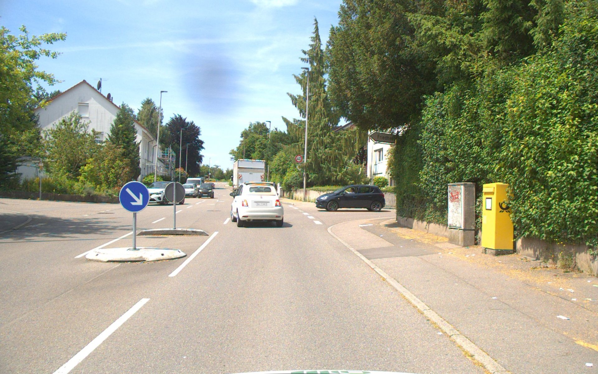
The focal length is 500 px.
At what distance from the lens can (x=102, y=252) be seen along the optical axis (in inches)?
388

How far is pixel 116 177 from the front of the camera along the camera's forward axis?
117 ft

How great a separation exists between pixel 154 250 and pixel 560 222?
24.6ft

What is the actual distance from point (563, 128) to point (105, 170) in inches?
1298

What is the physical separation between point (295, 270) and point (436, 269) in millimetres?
2401

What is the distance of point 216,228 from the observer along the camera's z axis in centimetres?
1672

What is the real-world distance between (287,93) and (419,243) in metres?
36.0

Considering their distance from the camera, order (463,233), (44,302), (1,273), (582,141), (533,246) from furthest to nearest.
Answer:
1. (463,233)
2. (533,246)
3. (1,273)
4. (582,141)
5. (44,302)

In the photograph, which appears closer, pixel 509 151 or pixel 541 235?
pixel 541 235

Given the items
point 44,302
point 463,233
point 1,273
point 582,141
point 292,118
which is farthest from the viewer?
point 292,118

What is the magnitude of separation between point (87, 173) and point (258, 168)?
54.4ft

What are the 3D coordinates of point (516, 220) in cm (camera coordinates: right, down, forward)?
(382, 62, 904)

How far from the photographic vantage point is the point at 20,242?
41.6 feet

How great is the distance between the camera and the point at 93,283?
772 cm

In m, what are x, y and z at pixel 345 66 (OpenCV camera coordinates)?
(1.20, -3.23, 14.58)

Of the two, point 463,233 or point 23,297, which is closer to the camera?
point 23,297

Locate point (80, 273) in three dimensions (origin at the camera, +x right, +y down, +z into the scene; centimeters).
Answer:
(-377, 144, 849)

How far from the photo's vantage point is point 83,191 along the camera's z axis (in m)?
32.2

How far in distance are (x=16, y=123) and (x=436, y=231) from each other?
49.4ft

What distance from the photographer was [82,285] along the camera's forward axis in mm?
7483

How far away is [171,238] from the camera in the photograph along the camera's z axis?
1369 cm

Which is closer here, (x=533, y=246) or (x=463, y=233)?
(x=533, y=246)

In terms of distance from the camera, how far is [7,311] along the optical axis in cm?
593
